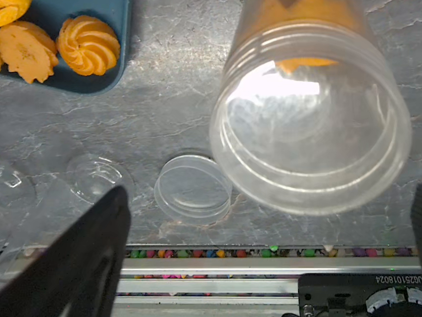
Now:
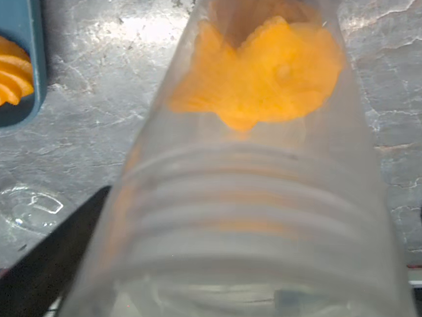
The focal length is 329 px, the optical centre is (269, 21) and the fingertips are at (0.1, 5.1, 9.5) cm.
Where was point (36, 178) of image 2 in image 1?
[102, 148]
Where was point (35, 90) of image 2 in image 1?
[121, 59]
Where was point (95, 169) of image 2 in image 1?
[152, 139]
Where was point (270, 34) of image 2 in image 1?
out of view
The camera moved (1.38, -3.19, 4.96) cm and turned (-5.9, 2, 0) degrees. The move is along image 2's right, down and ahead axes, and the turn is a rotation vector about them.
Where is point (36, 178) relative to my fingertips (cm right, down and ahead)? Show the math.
Same point in image 1: (102, 148)
Lens distortion: small
With the camera's turn undone = (102, 148) rotated by (5.9, -2, 0) degrees = (93, 112)
Disparity in y = 112 − 178 = -66 px
Pixels from centre = 112 − 21 = 91 px
Depth = (focal length × move down − pixels from centre × move ahead) ÷ disparity = (329 × (-3.19) − 91 × 4.96) ÷ (-66) = (-1049.51 − 451.36) ÷ (-66) = -1500.87 ÷ (-66) = 22.7 cm
Right of the camera ≈ -16.1 cm
Down from the camera ≈ 10.1 cm
From the fingertips = (right, down, depth) − fingertips = (-16.1, 10.1, 22.7) − (0.1, 5.1, 9.5) = (-16.2, 5.0, 13.2) cm
Between the fingers? no
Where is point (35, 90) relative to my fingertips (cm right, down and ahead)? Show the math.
Same point in image 1: (121, 59)
Lens distortion: small
With the camera's turn undone = (121, 59) rotated by (5.9, -2, 0) degrees = (108, 25)
Disparity in x = 108 − 35 = 73 px
Pixels from centre = 108 − 269 = -161 px
Depth = (focal length × move right − pixels from centre × move ahead) ÷ disparity = (329 × 1.38 − (-161) × 4.96) ÷ 73 = (454.02 − (-798.56)) ÷ 73 = 1252.58 ÷ 73 = 17.2 cm
Right of the camera ≈ -12.3 cm
Down from the camera ≈ 3.3 cm
From the fingertips = (right, down, depth) − fingertips = (-12.3, 3.3, 17.2) − (0.1, 5.1, 9.5) = (-12.4, -1.8, 7.7) cm
Between the fingers? no
